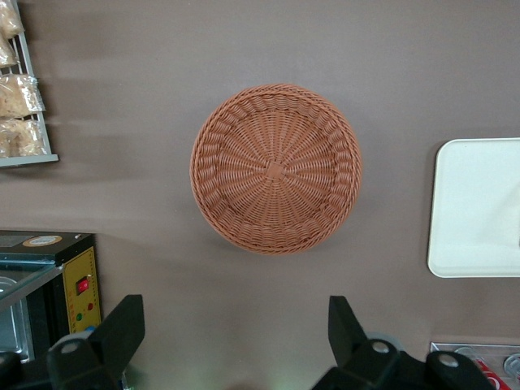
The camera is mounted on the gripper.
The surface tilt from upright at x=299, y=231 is 42°.
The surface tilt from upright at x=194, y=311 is 90°.
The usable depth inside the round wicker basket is 46 millimeters.
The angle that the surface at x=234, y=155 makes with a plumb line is 86°.
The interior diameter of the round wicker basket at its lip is 271 millimeters.
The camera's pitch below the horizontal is 78°.
